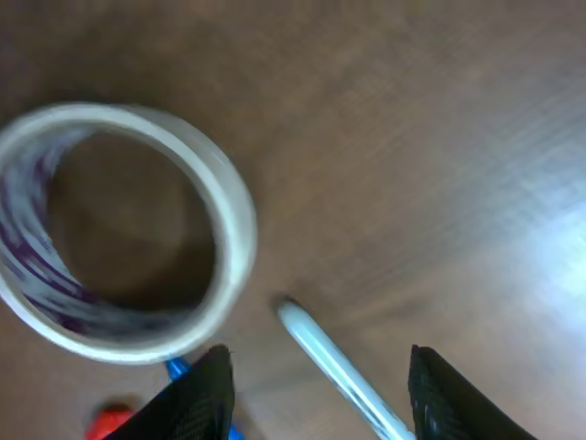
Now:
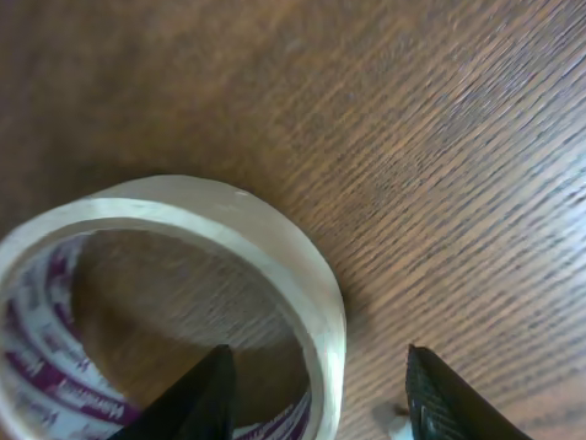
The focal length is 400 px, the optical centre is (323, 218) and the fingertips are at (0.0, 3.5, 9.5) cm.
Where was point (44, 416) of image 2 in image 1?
[18, 274]
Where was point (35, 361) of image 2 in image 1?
[16, 237]
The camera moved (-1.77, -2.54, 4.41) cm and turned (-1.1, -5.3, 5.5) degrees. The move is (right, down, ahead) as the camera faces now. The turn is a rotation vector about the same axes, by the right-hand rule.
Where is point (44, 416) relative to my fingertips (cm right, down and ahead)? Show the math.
In image 1: (18, 274)
Lens distortion: small
With the camera's turn undone = (18, 274) rotated by (1.1, 5.3, -5.5) degrees = (79, 288)
Parallax in y = 288 - 416 = -128 px
Pixels from centre = 288 - 218 = 70 px
Depth = (focal length * move down - pixels from centre * move ahead) / parallax = (400 * (-2.54) - 70 * 4.41) / (-128) = (-1016 - 308.7) / (-128) = -1324.7 / (-128) = 10.3 cm
Right of the camera = (x - centre x) * depth / focal length = (44 - 323) * 10.3 / 400 = -7.2 cm
Down from the camera = (y - centre y) * depth / focal length = (416 - 218) * 10.3 / 400 = 5.1 cm
Offset = (right, down, depth) - fingertips = (-7.2, 5.1, 10.3) - (0.0, 3.5, 9.5) = (-7.2, 1.6, 0.8) cm
If I closed now, would that point be between the fingertips? no
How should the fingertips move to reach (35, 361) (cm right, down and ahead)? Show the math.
In image 1: (16, 237)
Lens distortion: small
With the camera's turn undone = (16, 237) rotated by (1.1, 5.3, -5.5) degrees = (74, 254)
Parallax in y = 254 - 361 = -107 px
Pixels from centre = 254 - 218 = 36 px
Depth = (focal length * move down - pixels from centre * move ahead) / parallax = (400 * (-2.54) - 36 * 4.41) / (-107) = (-1016 - 158.76) / (-107) = -1174.76 / (-107) = 11.0 cm
Right of the camera = (x - centre x) * depth / focal length = (35 - 323) * 11.0 / 400 = -7.9 cm
Down from the camera = (y - centre y) * depth / focal length = (361 - 218) * 11.0 / 400 = 3.9 cm
Offset = (right, down, depth) - fingertips = (-7.9, 3.9, 11.0) - (0.0, 3.5, 9.5) = (-7.9, 0.4, 1.5) cm
If I closed now, would that point be between the fingertips? no
